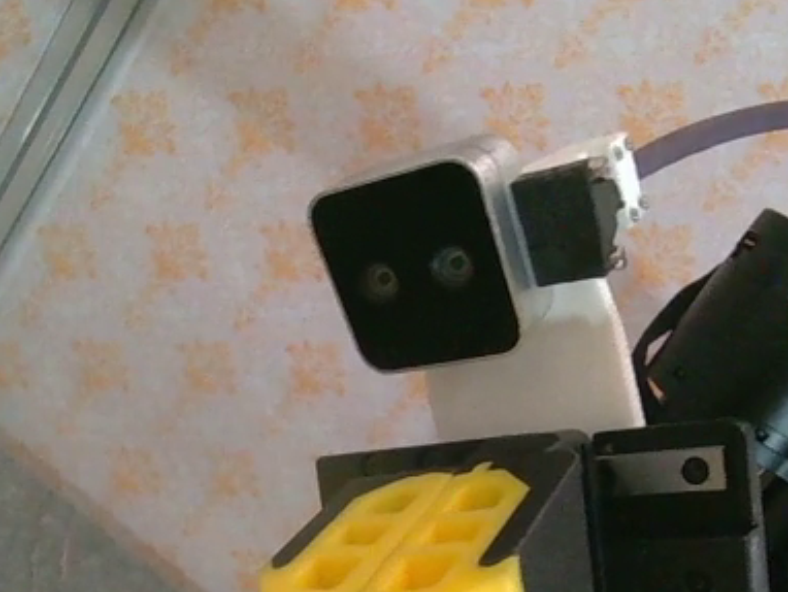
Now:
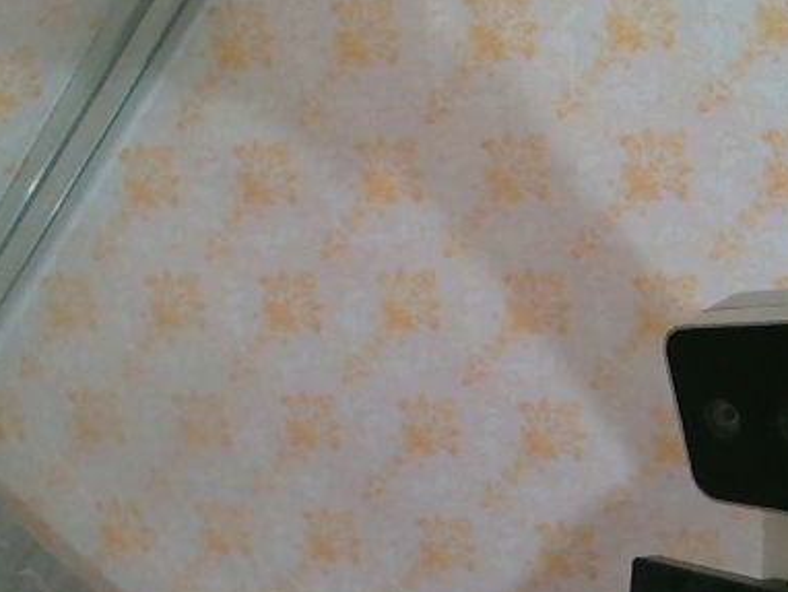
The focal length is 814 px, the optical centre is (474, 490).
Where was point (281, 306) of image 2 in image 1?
[283, 256]
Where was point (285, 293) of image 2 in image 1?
[286, 243]
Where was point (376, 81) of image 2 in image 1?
[373, 27]
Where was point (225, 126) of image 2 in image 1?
[220, 73]
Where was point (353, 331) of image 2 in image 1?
hidden
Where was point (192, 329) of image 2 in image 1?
[194, 278]
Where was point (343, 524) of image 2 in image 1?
hidden
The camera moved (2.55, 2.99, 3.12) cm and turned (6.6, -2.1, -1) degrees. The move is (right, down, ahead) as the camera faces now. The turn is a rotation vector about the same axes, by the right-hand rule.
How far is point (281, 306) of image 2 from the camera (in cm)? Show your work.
In image 1: (283, 256)
Lens distortion: small
Corrected for the turn = (283, 256) rotated by (-6.6, 2.1, 1) degrees = (322, 353)
Parallax in y = 353 - 306 = 47 px
Pixels from centre = 353 - 490 = -137 px
Depth = (focal length * move down - pixels from centre * move ahead) / parallax = (814 * 2.99 - (-137) * 3.12) / 47 = (2433.86 - (-427.44)) / 47 = 2861.3 / 47 = 60.9 cm
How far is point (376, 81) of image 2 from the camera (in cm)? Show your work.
In image 1: (373, 27)
Lens distortion: small
Corrected for the turn = (373, 27) rotated by (-6.6, 2.1, 1) degrees = (415, 144)
Parallax in y = 144 - 81 = 63 px
Pixels from centre = 144 - 490 = -346 px
Depth = (focal length * move down - pixels from centre * move ahead) / parallax = (814 * 2.99 - (-346) * 3.12) / 63 = (2433.86 - (-1079.52)) / 63 = 3513.38 / 63 = 55.8 cm
